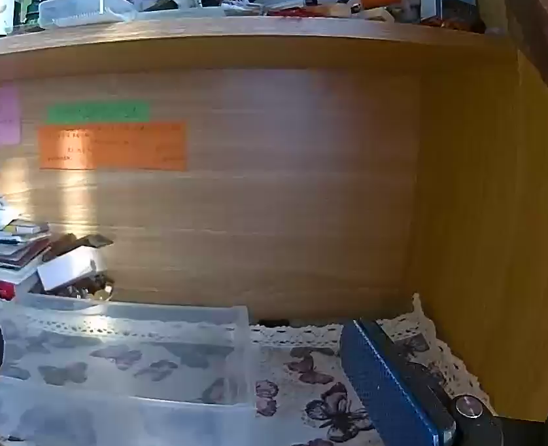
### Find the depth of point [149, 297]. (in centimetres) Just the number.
54.3

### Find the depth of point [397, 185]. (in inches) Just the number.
21.1

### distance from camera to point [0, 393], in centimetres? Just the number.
27.9

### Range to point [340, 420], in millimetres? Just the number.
354

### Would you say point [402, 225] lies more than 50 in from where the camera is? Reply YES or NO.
NO.

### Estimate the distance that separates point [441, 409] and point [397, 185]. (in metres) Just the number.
0.491

